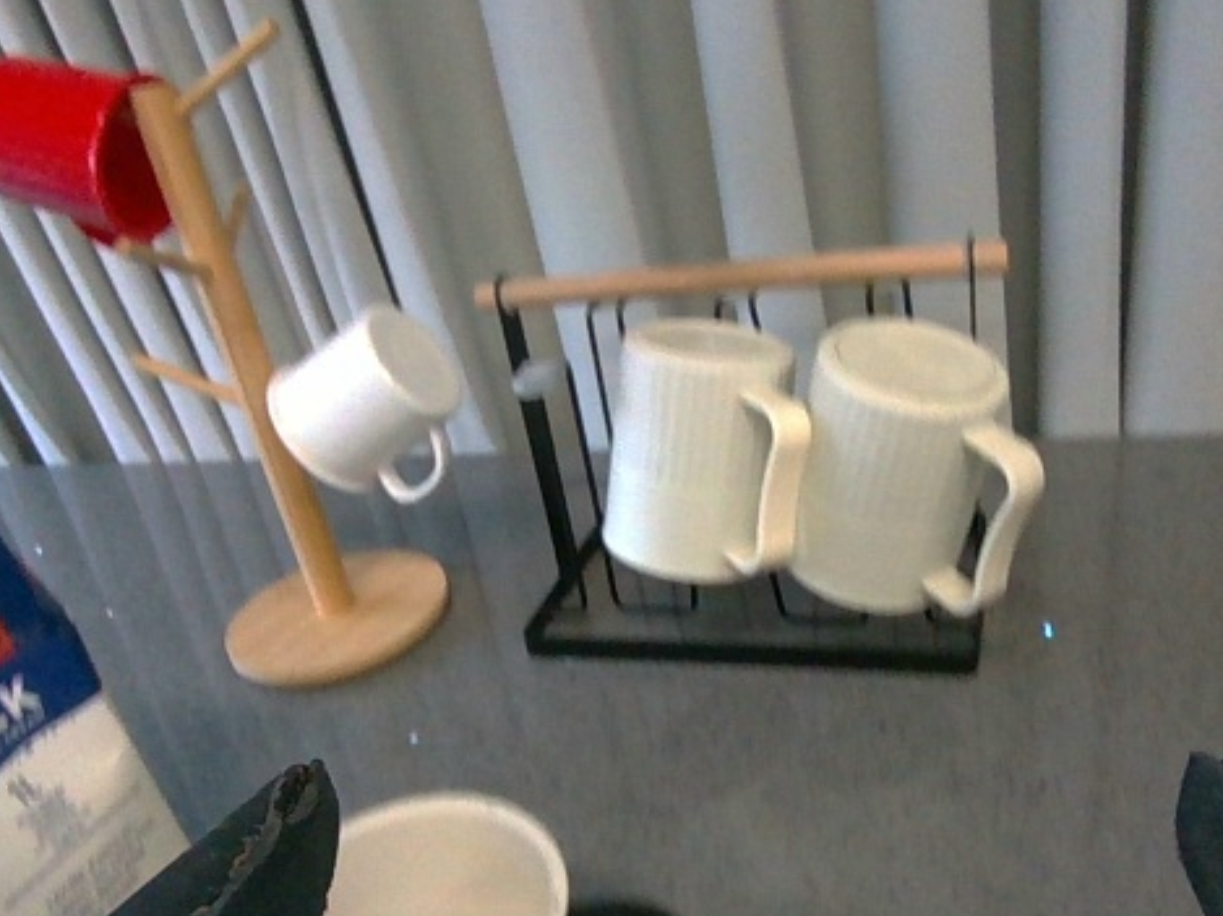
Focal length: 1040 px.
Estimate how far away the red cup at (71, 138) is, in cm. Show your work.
True size ≈ 6.7 cm
Edge pixels: (71, 66), (71, 217)
Size in pixels = 217 - 66 = 151 px
Depth = focal length · true size / size in pixels = 1040 · 6.7 / 151 = 46.1 cm
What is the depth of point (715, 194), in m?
0.66
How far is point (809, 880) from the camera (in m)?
0.38
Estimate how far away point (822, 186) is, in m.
0.64
